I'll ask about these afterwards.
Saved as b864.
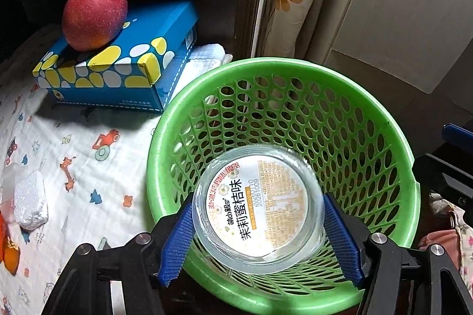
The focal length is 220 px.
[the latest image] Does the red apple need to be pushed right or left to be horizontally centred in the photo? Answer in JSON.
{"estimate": "right"}

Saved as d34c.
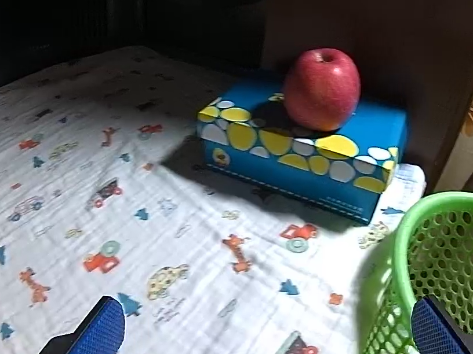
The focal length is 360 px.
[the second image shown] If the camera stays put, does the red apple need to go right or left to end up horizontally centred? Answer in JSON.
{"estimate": "left"}

